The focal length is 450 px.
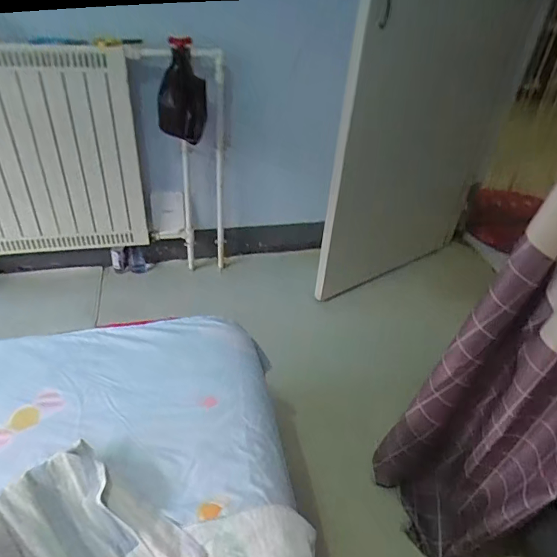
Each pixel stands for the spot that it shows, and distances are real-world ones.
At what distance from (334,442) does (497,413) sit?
0.49m

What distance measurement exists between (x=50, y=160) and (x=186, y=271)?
2.339ft

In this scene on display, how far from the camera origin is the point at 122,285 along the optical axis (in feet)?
6.58

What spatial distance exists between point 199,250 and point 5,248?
0.76 meters

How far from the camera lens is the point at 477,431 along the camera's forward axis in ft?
3.85

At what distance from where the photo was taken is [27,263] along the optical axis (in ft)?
5.97

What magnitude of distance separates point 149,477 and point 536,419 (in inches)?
30.58

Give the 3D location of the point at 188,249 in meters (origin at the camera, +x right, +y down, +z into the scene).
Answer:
(-0.381, -0.125, 1.909)

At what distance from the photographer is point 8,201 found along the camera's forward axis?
5.371 ft

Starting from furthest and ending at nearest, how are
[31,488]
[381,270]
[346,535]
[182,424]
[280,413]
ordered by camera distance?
[381,270], [280,413], [346,535], [182,424], [31,488]

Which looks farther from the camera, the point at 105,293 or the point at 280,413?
the point at 105,293

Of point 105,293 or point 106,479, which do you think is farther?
point 105,293

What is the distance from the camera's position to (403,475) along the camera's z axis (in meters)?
1.22

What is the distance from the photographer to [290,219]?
1963mm

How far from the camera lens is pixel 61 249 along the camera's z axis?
181.4 cm

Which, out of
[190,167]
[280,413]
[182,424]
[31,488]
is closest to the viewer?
[31,488]

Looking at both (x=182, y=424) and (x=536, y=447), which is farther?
(x=536, y=447)

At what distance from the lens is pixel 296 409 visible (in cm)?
132.6

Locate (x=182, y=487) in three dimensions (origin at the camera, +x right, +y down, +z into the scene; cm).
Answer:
(-15.8, 34.4, 73.7)

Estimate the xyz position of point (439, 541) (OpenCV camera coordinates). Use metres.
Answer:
(0.404, 0.659, 1.123)

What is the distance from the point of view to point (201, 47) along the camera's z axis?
1.44 m

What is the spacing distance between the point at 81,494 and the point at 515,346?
900 mm

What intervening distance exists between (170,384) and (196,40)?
1109 mm
